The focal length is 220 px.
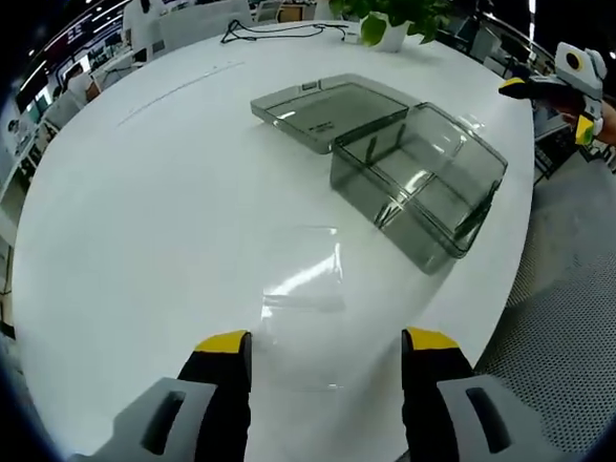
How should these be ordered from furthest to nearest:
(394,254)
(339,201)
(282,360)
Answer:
(339,201) > (394,254) > (282,360)

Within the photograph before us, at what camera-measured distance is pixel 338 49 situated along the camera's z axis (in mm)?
419

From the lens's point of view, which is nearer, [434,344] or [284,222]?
[434,344]

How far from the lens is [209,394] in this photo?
0.055 meters

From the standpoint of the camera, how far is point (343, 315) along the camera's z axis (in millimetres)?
134

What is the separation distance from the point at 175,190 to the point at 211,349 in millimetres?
158

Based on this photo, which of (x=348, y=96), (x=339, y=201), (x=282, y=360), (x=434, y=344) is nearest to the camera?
(x=434, y=344)

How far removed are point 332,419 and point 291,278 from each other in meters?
0.100

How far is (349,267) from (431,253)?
0.189 ft

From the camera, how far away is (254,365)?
117mm

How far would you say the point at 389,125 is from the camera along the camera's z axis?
18.3 centimetres

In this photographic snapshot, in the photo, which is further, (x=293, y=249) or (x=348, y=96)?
(x=348, y=96)

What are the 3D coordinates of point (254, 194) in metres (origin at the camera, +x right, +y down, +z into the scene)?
(-0.045, -0.030, 0.180)

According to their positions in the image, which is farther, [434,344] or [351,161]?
[351,161]

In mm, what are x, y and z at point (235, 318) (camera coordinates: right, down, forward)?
(-48, 57, 132)

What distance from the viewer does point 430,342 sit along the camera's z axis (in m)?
0.083

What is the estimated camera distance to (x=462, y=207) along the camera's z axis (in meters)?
0.180

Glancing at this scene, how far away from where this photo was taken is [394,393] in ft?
0.351

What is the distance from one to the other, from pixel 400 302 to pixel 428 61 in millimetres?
769

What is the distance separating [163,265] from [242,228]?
0.241 feet

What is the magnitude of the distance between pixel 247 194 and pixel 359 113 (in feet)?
0.464

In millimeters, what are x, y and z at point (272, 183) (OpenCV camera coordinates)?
(-31, -41, 186)

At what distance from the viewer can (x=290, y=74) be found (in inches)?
12.32
